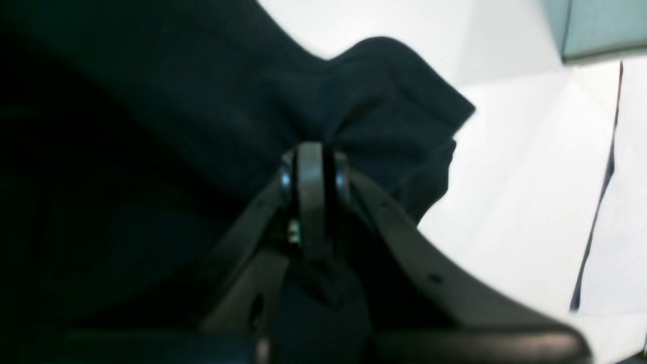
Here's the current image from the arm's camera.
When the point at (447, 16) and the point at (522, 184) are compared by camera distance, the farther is the point at (522, 184).
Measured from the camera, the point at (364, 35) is 20.6 cm away.
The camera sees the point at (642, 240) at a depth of 41.0 cm.
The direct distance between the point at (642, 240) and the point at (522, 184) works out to 30.9 cm.
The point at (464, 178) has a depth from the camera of 26.1 cm.
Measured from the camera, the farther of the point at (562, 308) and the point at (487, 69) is the point at (562, 308).
